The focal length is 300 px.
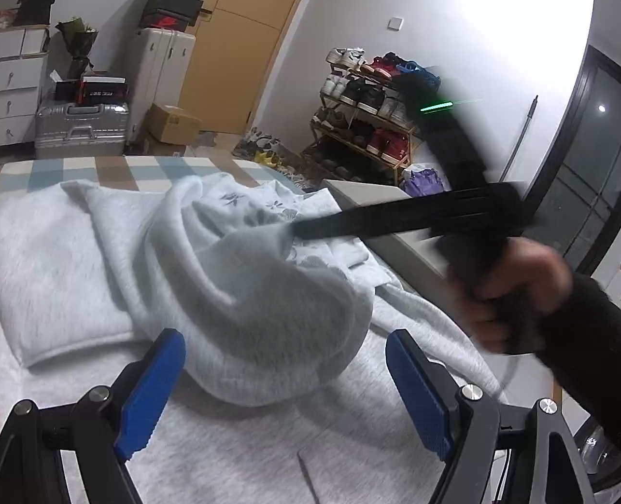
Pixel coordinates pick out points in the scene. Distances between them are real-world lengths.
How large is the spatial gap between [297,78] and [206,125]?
34.45 inches

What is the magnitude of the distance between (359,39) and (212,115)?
135.5 cm

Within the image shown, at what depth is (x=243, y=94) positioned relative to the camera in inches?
89.65

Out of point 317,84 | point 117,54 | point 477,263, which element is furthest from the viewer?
point 317,84

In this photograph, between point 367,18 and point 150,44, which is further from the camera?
point 367,18

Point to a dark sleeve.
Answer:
(613, 351)

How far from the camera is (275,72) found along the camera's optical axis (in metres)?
2.32

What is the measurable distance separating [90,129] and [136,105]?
0.35m

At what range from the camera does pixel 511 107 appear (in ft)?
4.13

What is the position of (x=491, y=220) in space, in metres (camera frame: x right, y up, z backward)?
(0.130, 0.023, -0.184)

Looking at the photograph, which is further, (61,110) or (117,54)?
(117,54)

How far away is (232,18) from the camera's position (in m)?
1.73

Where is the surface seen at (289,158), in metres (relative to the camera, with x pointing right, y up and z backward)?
(-0.141, 0.671, -2.060)

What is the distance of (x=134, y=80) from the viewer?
1.27 meters

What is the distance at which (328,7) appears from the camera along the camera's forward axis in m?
1.89

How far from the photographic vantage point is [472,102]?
1.41 meters

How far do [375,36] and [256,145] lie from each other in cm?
123.8

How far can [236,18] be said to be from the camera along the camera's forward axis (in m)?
1.75
